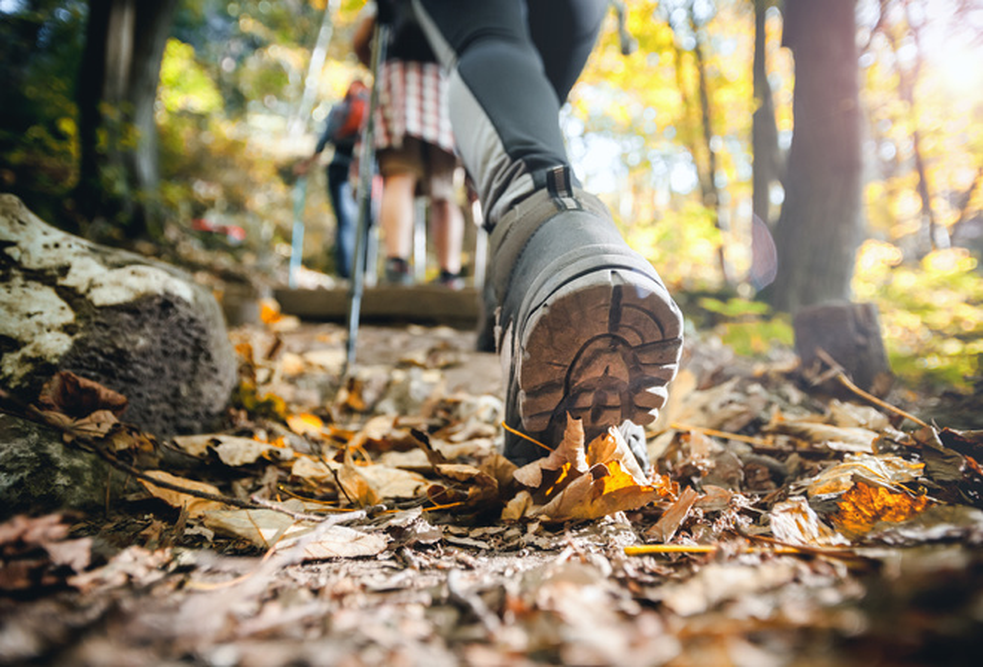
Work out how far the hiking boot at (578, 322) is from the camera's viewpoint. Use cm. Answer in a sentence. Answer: It's roughly 45.7 cm from the lens.
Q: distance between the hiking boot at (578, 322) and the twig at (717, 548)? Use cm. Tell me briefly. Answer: Roughly 18.0 cm in a straight line.
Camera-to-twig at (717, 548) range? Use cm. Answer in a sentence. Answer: Its depth is about 36.4 cm.
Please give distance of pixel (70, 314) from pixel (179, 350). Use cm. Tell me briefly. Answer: Close to 10.7 cm.
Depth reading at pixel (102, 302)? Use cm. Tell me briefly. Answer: Maybe 59.9 cm.
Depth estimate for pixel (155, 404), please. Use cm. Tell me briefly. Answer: Maybe 62.1 cm.
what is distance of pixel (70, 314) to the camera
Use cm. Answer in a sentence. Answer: I'd estimate 57.9 cm.
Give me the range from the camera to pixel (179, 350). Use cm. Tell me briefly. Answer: 65.6 cm, roughly.
